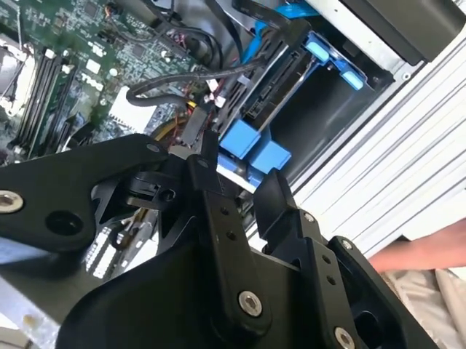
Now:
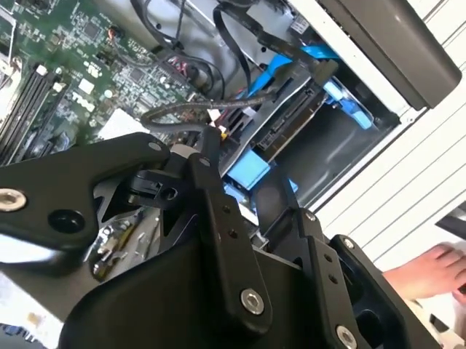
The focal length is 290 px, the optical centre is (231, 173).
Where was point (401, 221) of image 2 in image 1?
[424, 187]
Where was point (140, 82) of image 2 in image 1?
[142, 58]
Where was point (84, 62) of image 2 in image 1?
[88, 42]
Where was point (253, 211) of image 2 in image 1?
[248, 180]
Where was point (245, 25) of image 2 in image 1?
out of view
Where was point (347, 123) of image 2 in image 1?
[344, 85]
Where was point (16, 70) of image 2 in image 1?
[29, 56]
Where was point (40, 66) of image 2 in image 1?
[48, 50]
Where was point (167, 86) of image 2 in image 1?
[168, 60]
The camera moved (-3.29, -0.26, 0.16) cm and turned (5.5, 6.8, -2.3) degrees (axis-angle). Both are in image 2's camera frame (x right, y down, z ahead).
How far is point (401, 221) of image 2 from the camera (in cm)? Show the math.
In image 1: (424, 187)
Lens distortion: small
With the camera's turn undone = (424, 187) rotated by (-5.5, -6.8, 2.3) degrees = (378, 220)
Parallax in x = 378 - 401 = -23 px
Pixels from centre = 378 - 231 = 147 px
Depth = (focal length · move right - pixels from centre · move ahead) / parallax = (290 · (-3.29) - 147 · 0.16) / (-23) = (-954.1 - 23.52) / (-23) = -977.62 / (-23) = 42.5 cm
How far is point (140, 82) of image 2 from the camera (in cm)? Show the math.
In image 1: (142, 58)
Lens distortion: small
With the camera's turn undone = (142, 58) rotated by (-5.5, -6.8, 2.3) degrees = (111, 81)
Parallax in x = 111 - 140 = -29 px
Pixels from centre = 111 - 231 = -120 px
Depth = (focal length · move right - pixels from centre · move ahead) / parallax = (290 · (-3.29) - (-120) · 0.16) / (-29) = (-954.1 - (-19.2)) / (-29) = -934.9 / (-29) = 32.2 cm
